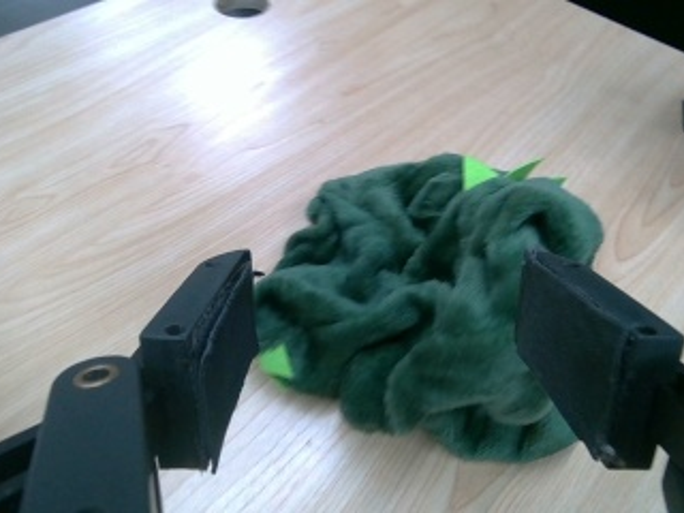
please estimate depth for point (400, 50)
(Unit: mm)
Approximately 392 millimetres.
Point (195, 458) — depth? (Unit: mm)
Approximately 73 millimetres.
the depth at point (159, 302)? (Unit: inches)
Approximately 9.7 inches.
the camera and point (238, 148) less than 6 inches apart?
No.
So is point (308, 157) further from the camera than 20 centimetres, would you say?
Yes.
